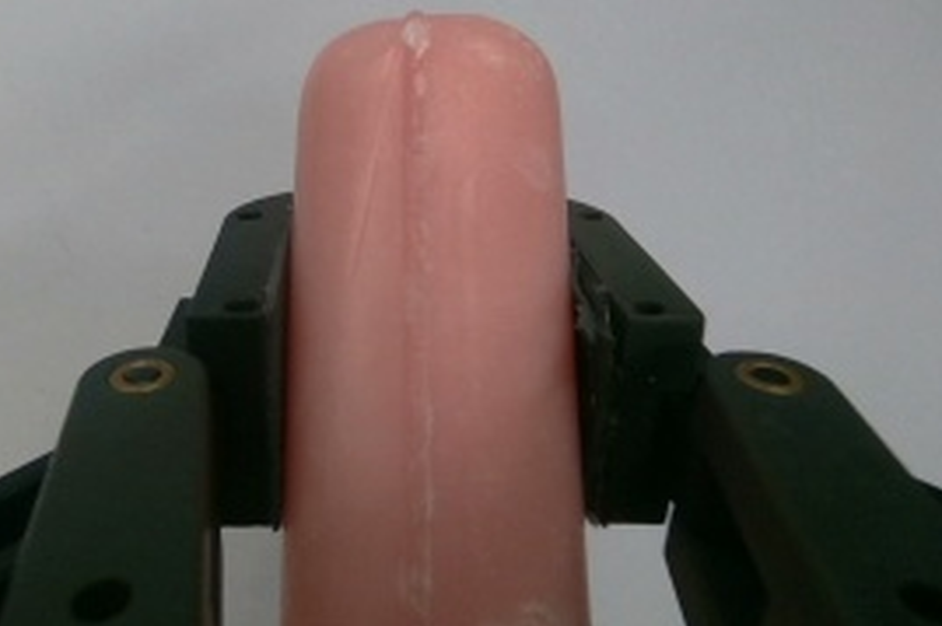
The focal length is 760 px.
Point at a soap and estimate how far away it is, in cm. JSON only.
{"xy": [442, 358], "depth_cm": 7.8}
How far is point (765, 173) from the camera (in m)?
0.209
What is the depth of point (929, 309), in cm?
19.8
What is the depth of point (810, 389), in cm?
7.4
